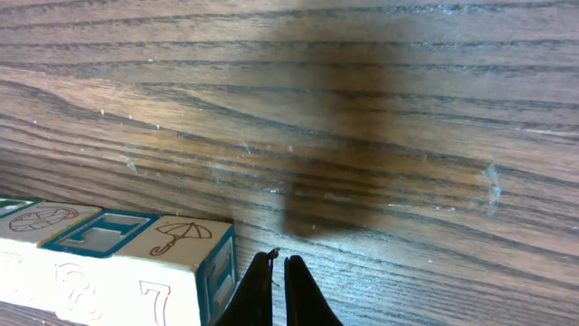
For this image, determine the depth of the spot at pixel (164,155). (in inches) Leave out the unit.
4.4

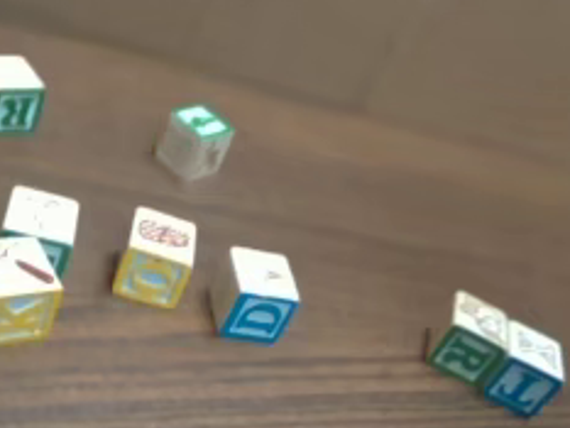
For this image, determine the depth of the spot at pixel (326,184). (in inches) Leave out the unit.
20.7

